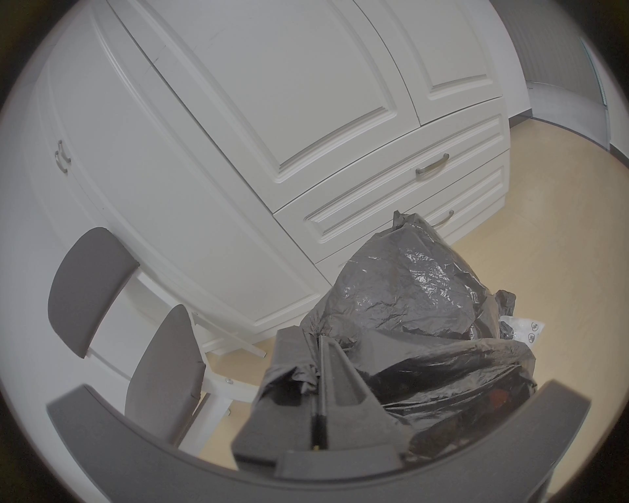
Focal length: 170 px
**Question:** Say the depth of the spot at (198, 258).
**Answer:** ~40.7 centimetres

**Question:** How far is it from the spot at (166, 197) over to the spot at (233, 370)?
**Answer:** ~80.1 centimetres

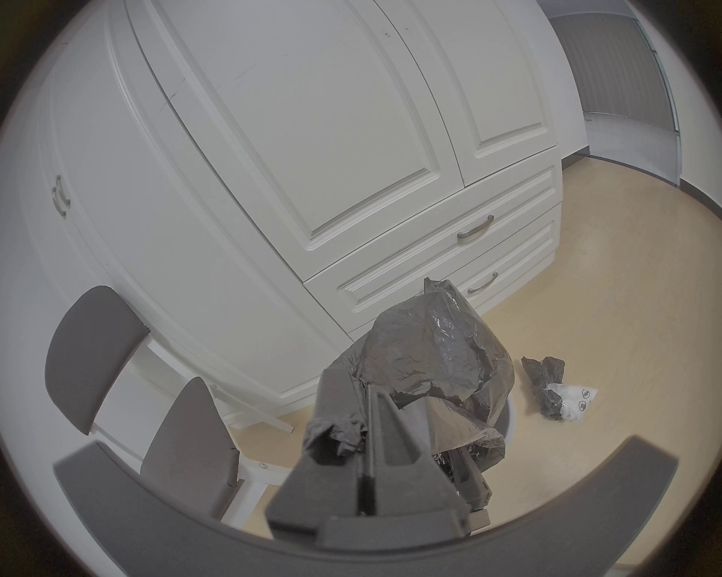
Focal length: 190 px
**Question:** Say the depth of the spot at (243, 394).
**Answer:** ~55.4 centimetres

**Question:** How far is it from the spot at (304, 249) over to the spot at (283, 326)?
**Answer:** ~19.7 centimetres

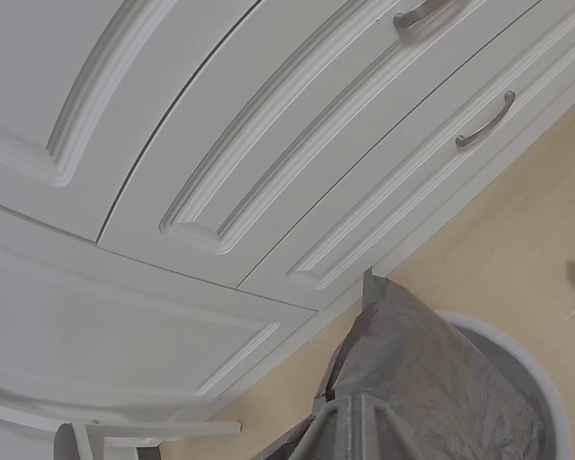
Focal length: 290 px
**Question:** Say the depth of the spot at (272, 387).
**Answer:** ~62.3 centimetres

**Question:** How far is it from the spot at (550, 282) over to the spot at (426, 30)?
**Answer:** ~37.7 centimetres

